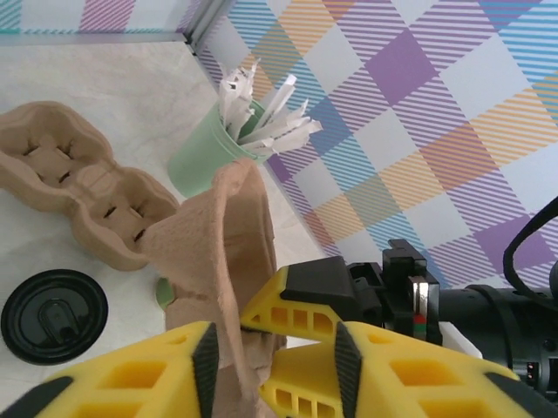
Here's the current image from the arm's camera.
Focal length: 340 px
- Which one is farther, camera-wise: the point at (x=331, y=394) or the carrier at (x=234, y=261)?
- The carrier at (x=234, y=261)
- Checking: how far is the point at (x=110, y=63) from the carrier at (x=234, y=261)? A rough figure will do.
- 52 centimeters
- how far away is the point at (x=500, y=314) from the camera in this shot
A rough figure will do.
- 16 centimeters
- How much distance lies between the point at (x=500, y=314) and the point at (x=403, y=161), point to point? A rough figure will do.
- 49 centimeters
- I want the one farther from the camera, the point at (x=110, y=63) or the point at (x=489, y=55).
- The point at (x=110, y=63)
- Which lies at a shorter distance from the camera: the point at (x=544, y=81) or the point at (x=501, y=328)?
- The point at (x=501, y=328)
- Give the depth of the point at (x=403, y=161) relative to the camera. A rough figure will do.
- 62 centimeters
